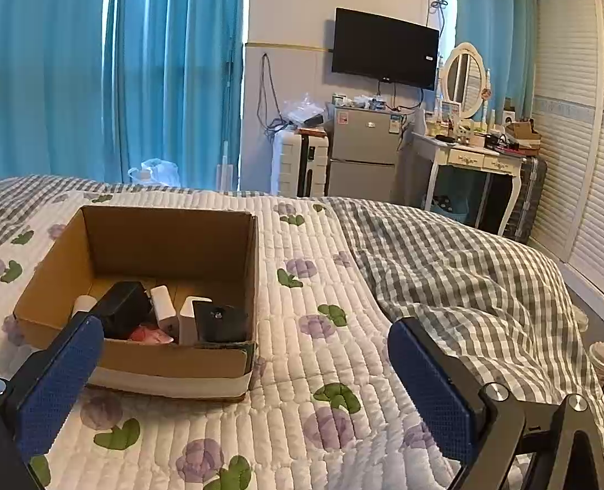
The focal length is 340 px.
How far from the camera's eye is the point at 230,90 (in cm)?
208.1

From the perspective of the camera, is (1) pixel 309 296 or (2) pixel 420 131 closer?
(1) pixel 309 296

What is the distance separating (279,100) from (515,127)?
1669 millimetres

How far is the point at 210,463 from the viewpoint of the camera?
248 millimetres

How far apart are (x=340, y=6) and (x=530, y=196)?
5.954ft

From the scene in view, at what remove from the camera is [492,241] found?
19.37 inches

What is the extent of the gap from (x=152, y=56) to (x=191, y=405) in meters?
2.30

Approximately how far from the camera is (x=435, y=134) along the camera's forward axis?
197.0 centimetres

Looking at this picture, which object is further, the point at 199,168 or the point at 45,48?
the point at 199,168

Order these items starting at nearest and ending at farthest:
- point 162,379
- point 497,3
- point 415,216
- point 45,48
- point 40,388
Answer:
point 40,388
point 162,379
point 415,216
point 45,48
point 497,3

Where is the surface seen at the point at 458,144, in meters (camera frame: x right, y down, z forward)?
(0.963, -0.574, 1.853)

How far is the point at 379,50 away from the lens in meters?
1.91

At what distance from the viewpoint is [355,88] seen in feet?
6.76

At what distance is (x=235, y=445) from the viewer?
0.878 feet

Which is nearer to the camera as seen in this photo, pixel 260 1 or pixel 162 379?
pixel 162 379

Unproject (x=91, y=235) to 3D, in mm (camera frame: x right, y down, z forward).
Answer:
(-265, -9, 378)

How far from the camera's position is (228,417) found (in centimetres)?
29.7

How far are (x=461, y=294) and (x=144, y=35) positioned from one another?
7.750 feet

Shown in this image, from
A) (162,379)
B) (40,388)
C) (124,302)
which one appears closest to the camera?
(40,388)

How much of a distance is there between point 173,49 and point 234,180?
1019 mm

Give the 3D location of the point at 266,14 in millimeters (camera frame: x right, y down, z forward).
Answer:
(-175, -1468, 1824)

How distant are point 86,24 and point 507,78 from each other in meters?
2.88

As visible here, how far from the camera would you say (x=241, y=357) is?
0.866 ft
